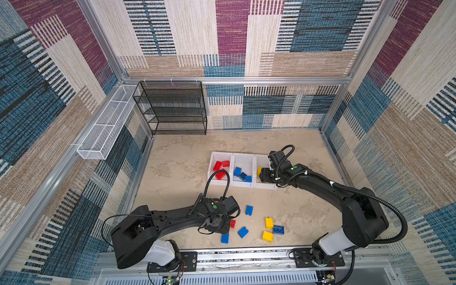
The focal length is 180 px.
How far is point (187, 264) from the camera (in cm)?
73.8
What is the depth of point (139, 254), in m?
0.436
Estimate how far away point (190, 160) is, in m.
1.081
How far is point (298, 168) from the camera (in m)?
0.648
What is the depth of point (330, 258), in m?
0.695
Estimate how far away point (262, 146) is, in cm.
116.7
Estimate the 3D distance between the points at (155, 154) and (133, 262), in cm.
74.2
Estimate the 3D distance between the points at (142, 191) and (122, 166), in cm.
16.6
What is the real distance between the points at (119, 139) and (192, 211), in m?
0.648
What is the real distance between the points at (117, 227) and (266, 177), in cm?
57.5
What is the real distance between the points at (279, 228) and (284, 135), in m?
0.610
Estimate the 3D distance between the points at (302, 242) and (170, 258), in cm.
55.5
